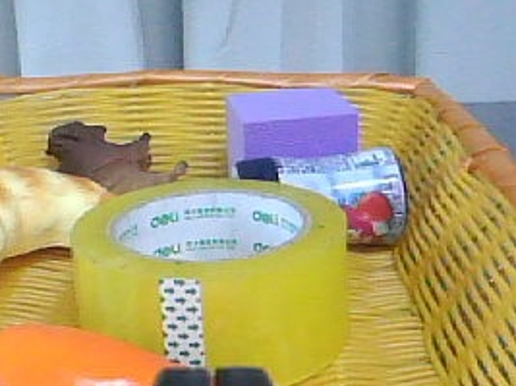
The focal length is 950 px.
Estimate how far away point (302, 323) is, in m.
0.343
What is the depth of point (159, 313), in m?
0.333
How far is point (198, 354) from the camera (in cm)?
33.3
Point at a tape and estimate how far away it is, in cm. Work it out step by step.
Pixel: (211, 276)
Edge pixels: (77, 268), (346, 291)
Size in pixels = √((346 - 77)² + (291 - 268)²) = 270 px
Actual size ≈ 10.2 cm
Distance from the camera = focal length × actual size / size in pixels = 950 × 10.2 / 270 = 35.9 cm
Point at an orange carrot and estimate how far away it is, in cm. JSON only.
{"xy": [72, 361], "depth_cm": 29.8}
